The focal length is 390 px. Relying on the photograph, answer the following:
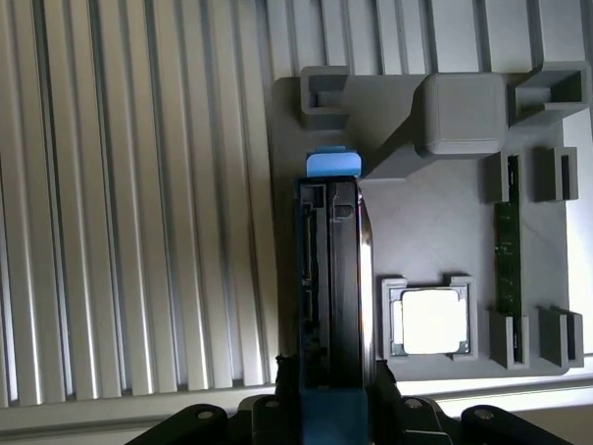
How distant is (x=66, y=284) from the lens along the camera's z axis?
270 millimetres

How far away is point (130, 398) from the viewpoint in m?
0.269

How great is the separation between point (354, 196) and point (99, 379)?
0.249 m

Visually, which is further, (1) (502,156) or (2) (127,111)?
(2) (127,111)

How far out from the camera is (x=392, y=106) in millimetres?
265

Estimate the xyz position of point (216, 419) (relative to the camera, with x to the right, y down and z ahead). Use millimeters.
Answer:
(-20, 48, 94)

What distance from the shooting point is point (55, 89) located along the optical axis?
271mm

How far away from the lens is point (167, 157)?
10.65 inches

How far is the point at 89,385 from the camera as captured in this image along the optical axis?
0.270 meters

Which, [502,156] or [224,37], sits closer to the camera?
[502,156]

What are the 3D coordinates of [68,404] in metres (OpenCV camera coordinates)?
(-0.160, 0.128, 0.269)

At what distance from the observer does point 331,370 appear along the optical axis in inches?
4.49

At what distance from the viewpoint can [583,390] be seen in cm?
26.7

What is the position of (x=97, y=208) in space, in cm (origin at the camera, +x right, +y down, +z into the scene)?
(-13.9, -1.0, 27.0)

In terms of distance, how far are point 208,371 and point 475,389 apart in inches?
7.48

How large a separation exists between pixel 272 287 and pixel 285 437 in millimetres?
182

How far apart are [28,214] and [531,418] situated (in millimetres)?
384

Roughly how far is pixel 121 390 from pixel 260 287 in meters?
0.123

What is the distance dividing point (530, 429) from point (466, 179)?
20.1 cm

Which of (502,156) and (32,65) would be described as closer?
(502,156)

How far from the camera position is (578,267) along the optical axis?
0.269 m
